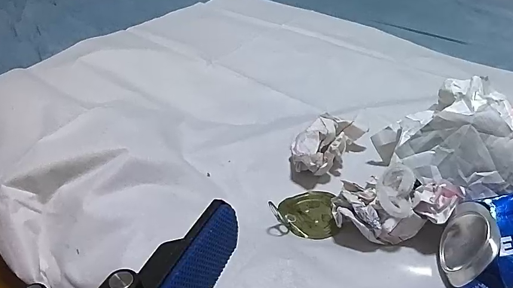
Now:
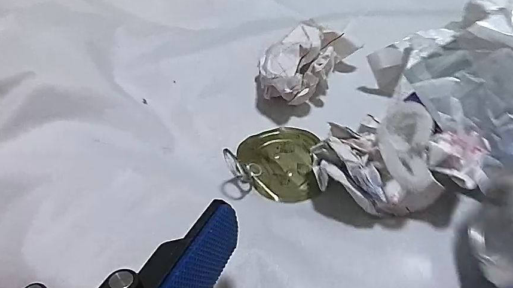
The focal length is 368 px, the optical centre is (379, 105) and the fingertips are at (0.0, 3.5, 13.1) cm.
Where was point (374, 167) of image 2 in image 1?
[373, 207]
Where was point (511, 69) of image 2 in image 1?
[473, 139]
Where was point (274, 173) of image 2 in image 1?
[305, 221]
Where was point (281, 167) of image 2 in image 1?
[310, 217]
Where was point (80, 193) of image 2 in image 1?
[165, 228]
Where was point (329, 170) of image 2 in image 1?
[342, 211]
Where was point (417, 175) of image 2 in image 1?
[402, 209]
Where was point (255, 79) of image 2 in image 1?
[288, 159]
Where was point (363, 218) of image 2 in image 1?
[368, 246]
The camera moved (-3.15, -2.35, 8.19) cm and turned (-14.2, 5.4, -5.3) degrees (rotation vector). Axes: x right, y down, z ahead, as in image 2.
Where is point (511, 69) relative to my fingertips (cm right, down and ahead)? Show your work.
Match in image 1: (473, 139)
Lens distortion: small
With the camera's turn undone = (473, 139) rotated by (14.2, -5.4, 5.3) degrees = (438, 54)
Parallax in x = 438 - 511 = -73 px
Pixels from centre = 438 - 379 = 59 px
Depth = (focal length * move right - pixels from centre * move ahead) / parallax = (368 * (-3.15) - 59 * 8.19) / (-73) = (-1159.2 - 483.21) / (-73) = -1642.41 / (-73) = 22.5 cm
Right of the camera: about 8.5 cm
Down from the camera: about -2.4 cm
Offset = (right, down, depth) - fingertips = (8.5, -2.4, 22.5) - (0.0, 3.5, 13.1) = (8.5, -5.9, 9.4) cm
Between the fingers? no
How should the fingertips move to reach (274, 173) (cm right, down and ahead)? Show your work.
Match in image 1: (305, 221)
Lens distortion: small
With the camera's turn undone = (305, 221) rotated by (14.2, -5.4, 5.3) degrees = (266, 119)
Parallax in y = 119 - 173 = -54 px
Pixels from centre = 119 - 105 = 14 px
Depth = (focal length * move down - pixels from centre * move ahead) / parallax = (368 * (-2.35) - 14 * 8.19) / (-54) = (-864.8 - 114.66) / (-54) = -979.46 / (-54) = 18.1 cm
Right of the camera: about -5.4 cm
Down from the camera: about 3.5 cm
Offset = (right, down, depth) - fingertips = (-5.4, 3.5, 18.1) - (0.0, 3.5, 13.1) = (-5.4, 0.0, 5.0) cm
Between the fingers? no
